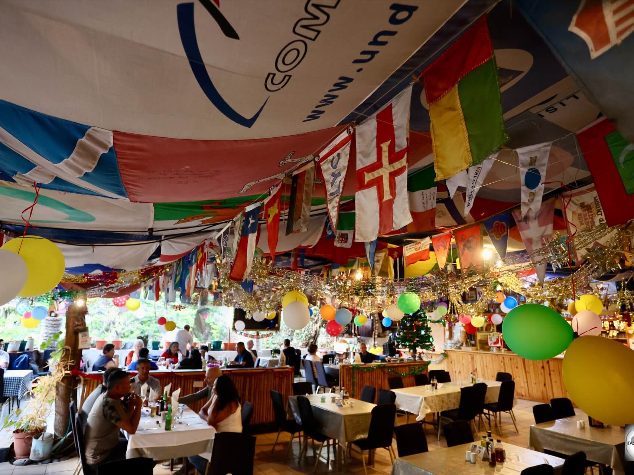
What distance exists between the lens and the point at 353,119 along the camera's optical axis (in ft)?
8.91

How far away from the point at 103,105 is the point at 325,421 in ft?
16.9

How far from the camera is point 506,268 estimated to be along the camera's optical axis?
5919mm

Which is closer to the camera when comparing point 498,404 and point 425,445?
point 425,445

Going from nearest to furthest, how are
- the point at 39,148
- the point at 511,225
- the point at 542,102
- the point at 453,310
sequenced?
1. the point at 39,148
2. the point at 542,102
3. the point at 511,225
4. the point at 453,310

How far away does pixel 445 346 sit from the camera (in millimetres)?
14202

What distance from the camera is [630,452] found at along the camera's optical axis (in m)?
4.07

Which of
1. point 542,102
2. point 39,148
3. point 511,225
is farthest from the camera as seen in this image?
point 511,225

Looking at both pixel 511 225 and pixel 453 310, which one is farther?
pixel 453 310

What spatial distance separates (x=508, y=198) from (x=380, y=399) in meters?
3.90

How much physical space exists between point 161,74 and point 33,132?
3.14ft

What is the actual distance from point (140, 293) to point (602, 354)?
573 inches

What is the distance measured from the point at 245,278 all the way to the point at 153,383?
271 centimetres

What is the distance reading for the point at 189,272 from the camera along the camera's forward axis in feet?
25.4

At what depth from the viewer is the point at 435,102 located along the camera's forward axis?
2.04 m

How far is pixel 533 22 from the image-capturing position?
4.48 ft

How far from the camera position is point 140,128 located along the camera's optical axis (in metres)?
2.13

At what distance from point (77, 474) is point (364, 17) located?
601cm

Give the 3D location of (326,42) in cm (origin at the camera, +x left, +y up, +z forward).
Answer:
(-4, 84, 163)

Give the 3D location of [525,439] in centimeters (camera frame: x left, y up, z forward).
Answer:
(-399, -388, 729)

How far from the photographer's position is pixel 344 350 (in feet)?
49.4

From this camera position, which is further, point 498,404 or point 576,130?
point 498,404

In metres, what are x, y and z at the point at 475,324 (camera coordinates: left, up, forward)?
(-4.45, -2.44, 10.67)
